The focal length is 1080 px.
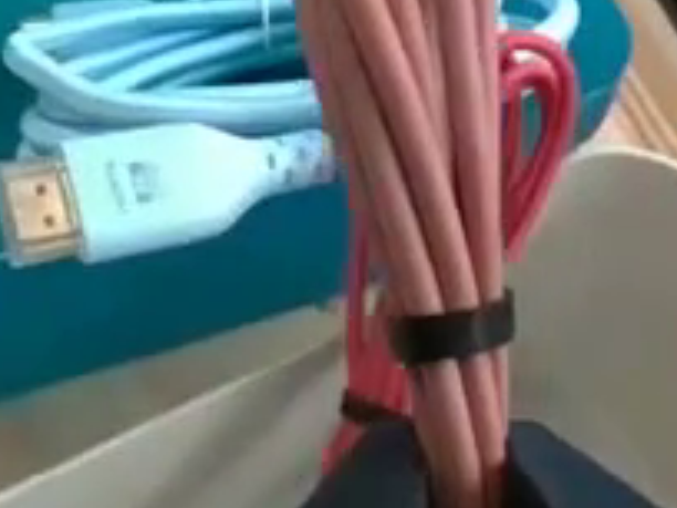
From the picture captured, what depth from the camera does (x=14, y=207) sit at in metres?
0.164

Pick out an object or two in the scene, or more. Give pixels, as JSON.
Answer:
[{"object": "black tie", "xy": [433, 330]}, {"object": "red cable", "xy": [539, 104]}, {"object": "pink bundled cable", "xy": [399, 48]}, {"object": "pale coiled cable", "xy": [157, 147]}]

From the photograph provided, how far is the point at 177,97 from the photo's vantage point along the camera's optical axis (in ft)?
0.623

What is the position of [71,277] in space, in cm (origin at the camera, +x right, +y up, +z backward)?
(-5.1, -0.5, -21.0)

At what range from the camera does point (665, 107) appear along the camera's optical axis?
0.303m

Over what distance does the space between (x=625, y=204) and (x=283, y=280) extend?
3.26 inches

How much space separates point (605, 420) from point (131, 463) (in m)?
0.109

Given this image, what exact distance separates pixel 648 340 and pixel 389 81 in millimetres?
144

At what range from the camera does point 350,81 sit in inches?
3.66

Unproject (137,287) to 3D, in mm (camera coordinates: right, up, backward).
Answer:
(-41, -7, -224)

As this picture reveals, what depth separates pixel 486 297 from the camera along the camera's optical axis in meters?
0.098

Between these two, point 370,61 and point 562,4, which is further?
point 562,4

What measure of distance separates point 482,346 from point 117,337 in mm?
159

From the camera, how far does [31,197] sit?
6.49 inches

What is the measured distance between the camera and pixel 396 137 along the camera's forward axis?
0.094m

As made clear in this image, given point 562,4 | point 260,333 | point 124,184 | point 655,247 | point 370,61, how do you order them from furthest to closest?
point 260,333
point 562,4
point 655,247
point 124,184
point 370,61

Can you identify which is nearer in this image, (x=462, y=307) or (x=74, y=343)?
(x=462, y=307)

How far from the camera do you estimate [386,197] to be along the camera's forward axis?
9.5 cm
